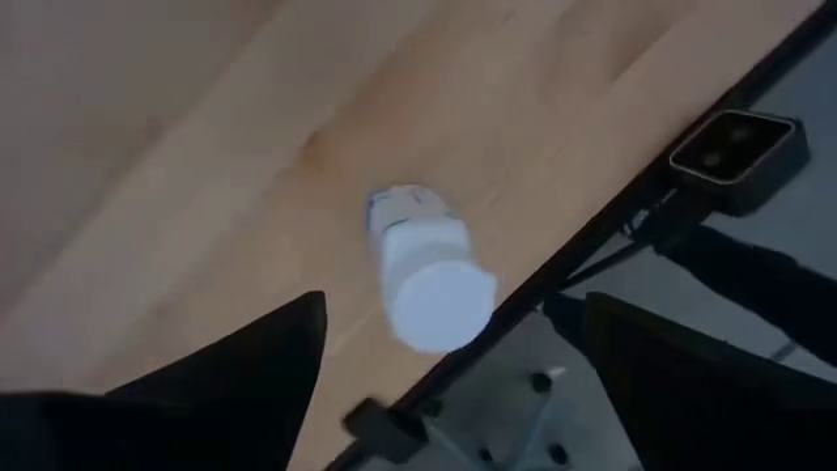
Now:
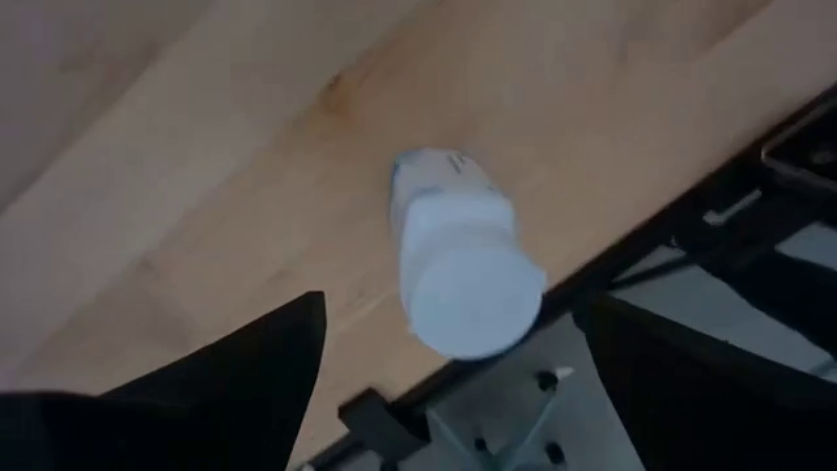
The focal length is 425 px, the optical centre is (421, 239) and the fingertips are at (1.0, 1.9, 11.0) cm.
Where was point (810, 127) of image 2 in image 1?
[701, 135]
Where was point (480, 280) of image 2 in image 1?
[445, 289]
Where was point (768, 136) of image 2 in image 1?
[678, 140]
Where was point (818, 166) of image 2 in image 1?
[709, 167]
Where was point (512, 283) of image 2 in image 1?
[469, 288]
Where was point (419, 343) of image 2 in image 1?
[402, 344]
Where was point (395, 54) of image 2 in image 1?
[361, 110]
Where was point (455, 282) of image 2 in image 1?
[426, 292]
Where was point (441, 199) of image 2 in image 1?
[409, 228]
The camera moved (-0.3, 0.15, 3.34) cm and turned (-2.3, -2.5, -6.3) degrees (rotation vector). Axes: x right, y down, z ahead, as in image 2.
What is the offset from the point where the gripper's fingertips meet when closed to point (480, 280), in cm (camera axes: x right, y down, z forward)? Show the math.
In image 1: (445, 289)
Lens distortion: small
Corrected for the turn = (445, 289) rotated by (2.3, 2.5, 6.3) degrees = (459, 275)
Disparity in x = 459 - 480 = -21 px
Pixels from centre = 459 - 421 = 38 px
Depth = (focal length · move right - pixels from centre · move ahead) / disparity = (425 · (-0.3) - 38 · 3.34) / (-21) = (-127.5 - 126.92) / (-21) = -254.42 / (-21) = 12.1 cm
Right of the camera = (x - centre x) · depth / focal length = (480 - 421) · 12.1 / 425 = 1.7 cm
Down from the camera = (y - centre y) · depth / focal length = (280 - 239) · 12.1 / 425 = 1.2 cm
Offset = (right, down, depth) - fingertips = (1.7, 1.2, 12.1) - (1.0, 1.9, 11.0) = (0.7, -0.7, 1.1) cm
Would closing now pinch that exact spot? maybe
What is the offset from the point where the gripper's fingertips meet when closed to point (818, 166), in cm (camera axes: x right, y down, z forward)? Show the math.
In image 1: (709, 167)
Lens distortion: small
Corrected for the turn = (709, 167) rotated by (2.3, 2.5, 6.3) degrees = (746, 181)
Disparity in x = 746 - 818 = -72 px
Pixels from centre = 746 - 421 = 325 px
Depth = (focal length · move right - pixels from centre · move ahead) / disparity = (425 · (-0.3) - 325 · 3.34) / (-72) = (-127.5 - 1085.5) / (-72) = -1213 / (-72) = 16.8 cm
Right of the camera ≈ 15.9 cm
Down from the camera ≈ -2.9 cm
Offset = (right, down, depth) - fingertips = (15.9, -2.9, 16.8) - (1.0, 1.9, 11.0) = (14.9, -4.8, 5.8) cm
Would closing now pinch that exact spot? no
